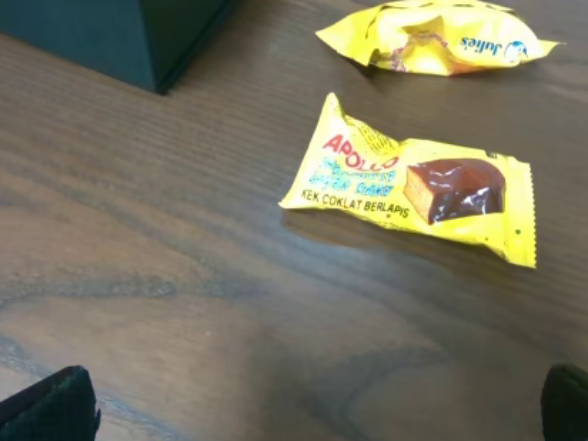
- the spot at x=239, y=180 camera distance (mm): 214
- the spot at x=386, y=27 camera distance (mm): 228
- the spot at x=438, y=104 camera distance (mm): 251
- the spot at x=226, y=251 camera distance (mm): 196
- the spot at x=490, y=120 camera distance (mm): 250
